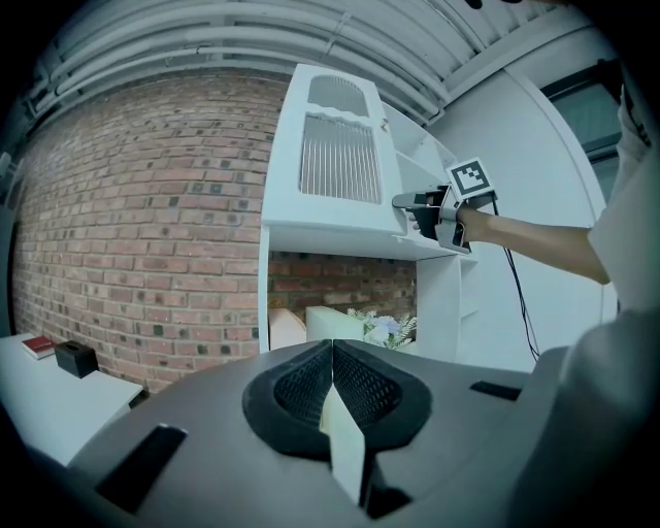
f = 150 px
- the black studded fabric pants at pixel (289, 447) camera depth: not in view
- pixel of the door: (334, 154)
